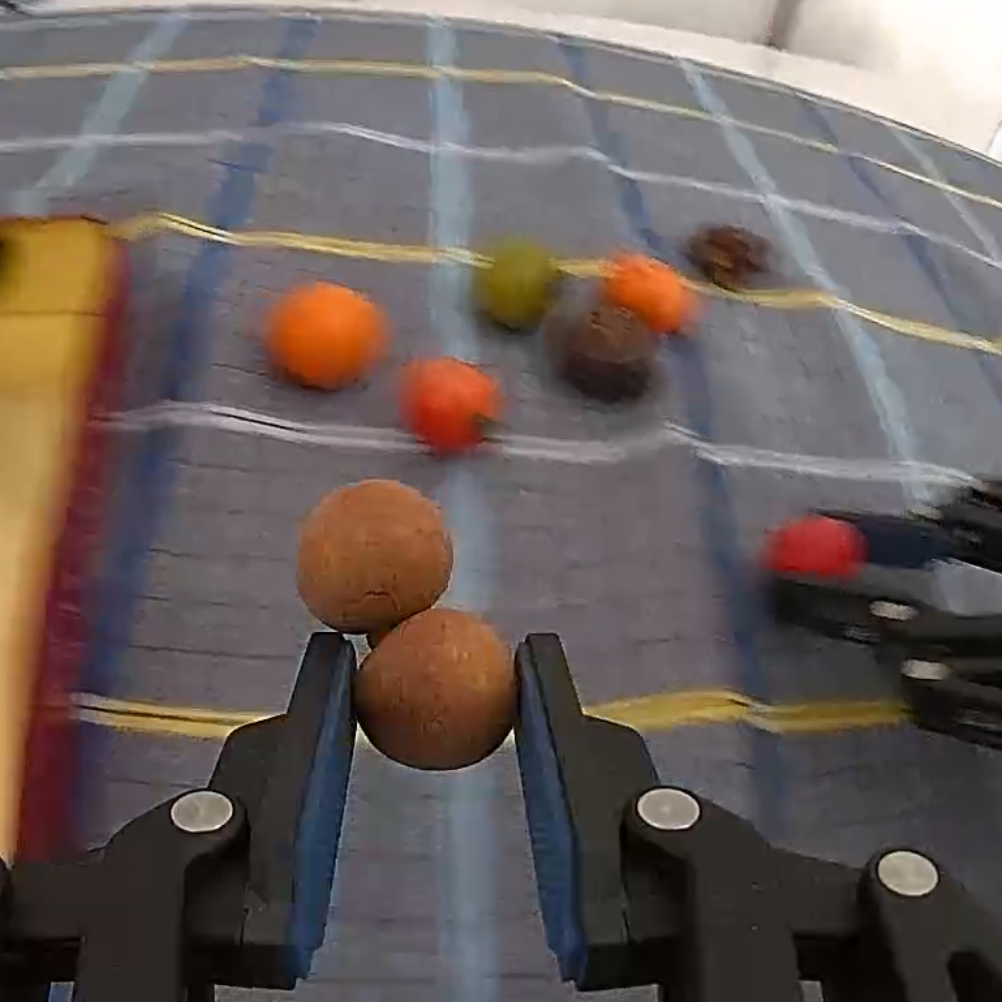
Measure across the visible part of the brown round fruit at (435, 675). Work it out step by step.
True size ~ 2.3 cm
Edges: (435, 607), (435, 772)
Apparent size = 772 - 607 = 165 px
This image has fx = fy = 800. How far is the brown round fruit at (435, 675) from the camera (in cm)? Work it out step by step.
Depth = focal length * true size / apparent size = 800 * 2.3 / 165 = 11.2 cm
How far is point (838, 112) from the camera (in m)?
0.59
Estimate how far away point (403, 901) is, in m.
0.18
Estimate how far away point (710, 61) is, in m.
0.61
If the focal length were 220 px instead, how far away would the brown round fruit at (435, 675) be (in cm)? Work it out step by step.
Depth = focal length * true size / apparent size = 220 * 2.3 / 165 = 3.1 cm
